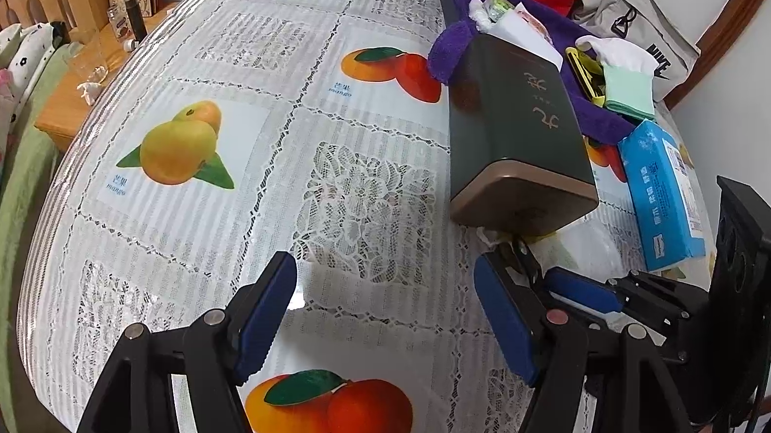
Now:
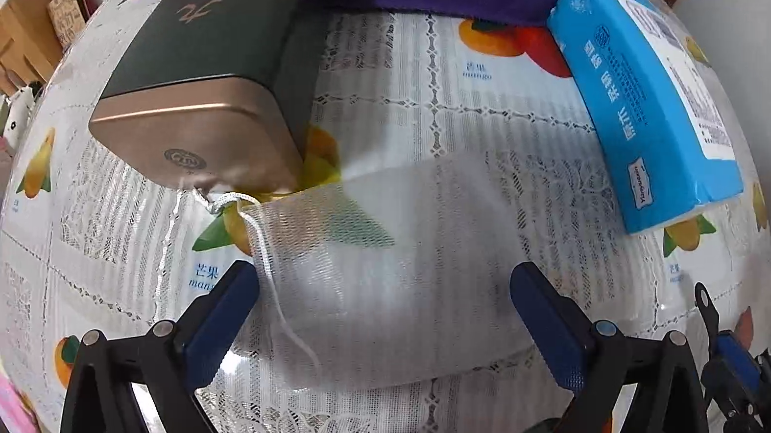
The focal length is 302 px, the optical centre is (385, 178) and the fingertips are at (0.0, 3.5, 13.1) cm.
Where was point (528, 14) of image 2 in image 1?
[614, 139]
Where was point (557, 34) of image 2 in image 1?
[623, 153]
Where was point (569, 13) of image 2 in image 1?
[636, 146]
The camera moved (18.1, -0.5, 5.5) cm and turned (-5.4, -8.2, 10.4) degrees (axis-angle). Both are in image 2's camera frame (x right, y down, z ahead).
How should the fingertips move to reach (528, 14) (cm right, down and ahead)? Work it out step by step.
In image 1: (614, 139)
Lens distortion: too large to triangulate
Depth by eye ≈ 16.6 cm
Right of the camera ≈ 9.7 cm
Down from the camera ≈ -11.2 cm
From the fingertips = (right, down, depth) − fingertips = (9.7, -11.2, 16.6) − (0.0, 3.5, 13.1) = (9.7, -14.7, 3.5) cm
Between the fingers? no
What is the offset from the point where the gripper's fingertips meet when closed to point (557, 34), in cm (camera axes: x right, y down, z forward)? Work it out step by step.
In image 1: (623, 153)
Lens distortion: too large to triangulate
Depth by eye ≈ 16.5 cm
Right of the camera ≈ 11.8 cm
Down from the camera ≈ -9.9 cm
From the fingertips = (right, down, depth) − fingertips = (11.8, -9.9, 16.5) − (0.0, 3.5, 13.1) = (11.8, -13.4, 3.4) cm
Between the fingers? no
